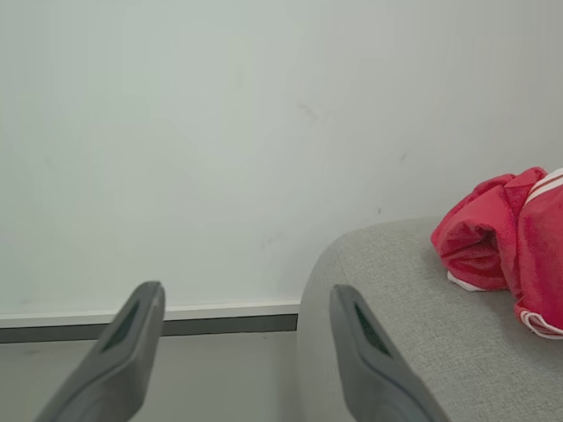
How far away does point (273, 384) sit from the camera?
2.358 feet

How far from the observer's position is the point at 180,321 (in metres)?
0.820

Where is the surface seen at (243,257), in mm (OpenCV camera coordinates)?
(-73, 87, 785)

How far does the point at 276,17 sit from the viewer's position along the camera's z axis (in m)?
0.645

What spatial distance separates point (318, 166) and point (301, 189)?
4.7cm

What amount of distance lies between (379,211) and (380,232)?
0.920ft

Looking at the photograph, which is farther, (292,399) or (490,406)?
(292,399)

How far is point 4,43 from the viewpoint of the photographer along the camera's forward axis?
62.6 centimetres

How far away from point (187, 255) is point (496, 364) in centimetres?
58.8

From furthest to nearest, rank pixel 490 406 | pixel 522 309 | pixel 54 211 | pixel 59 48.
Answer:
1. pixel 54 211
2. pixel 59 48
3. pixel 522 309
4. pixel 490 406

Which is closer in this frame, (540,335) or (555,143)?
(540,335)

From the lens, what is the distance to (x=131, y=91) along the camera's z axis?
66.5cm

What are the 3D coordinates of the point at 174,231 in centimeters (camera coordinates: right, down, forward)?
(-19.4, 3.7, 75.6)

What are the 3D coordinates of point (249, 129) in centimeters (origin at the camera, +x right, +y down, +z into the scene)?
(-5.4, -12.9, 69.9)

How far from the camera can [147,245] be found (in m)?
0.763

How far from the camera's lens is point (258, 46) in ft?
2.154

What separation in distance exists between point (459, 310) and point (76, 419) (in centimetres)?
32.6

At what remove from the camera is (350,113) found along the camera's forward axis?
70.2 centimetres

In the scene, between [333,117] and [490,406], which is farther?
[333,117]

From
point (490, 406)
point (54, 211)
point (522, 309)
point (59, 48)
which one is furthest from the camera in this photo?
point (54, 211)

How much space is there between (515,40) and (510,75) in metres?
0.048

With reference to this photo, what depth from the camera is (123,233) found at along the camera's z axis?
2.461 ft

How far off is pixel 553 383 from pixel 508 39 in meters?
0.573
